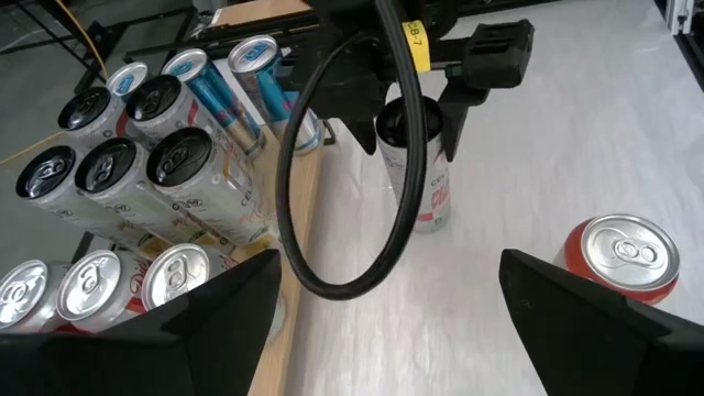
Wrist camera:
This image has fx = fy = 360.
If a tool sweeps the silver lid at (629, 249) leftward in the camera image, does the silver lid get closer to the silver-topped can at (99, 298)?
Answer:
yes
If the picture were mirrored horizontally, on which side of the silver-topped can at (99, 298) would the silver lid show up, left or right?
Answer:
left
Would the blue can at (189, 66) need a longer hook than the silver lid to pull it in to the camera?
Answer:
yes
